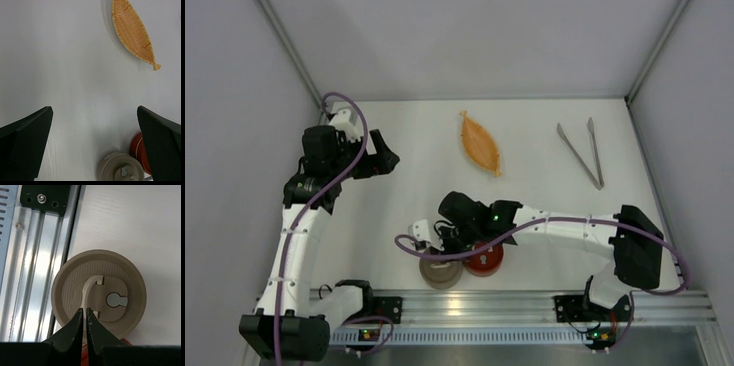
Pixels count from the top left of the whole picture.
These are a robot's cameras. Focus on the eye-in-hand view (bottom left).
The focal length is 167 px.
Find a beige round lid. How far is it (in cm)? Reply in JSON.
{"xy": [122, 265], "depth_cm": 19.5}
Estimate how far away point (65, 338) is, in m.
0.083
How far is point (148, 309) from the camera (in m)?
0.257
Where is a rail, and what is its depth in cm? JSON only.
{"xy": [29, 261], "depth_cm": 26.0}
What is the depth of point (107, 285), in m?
0.194
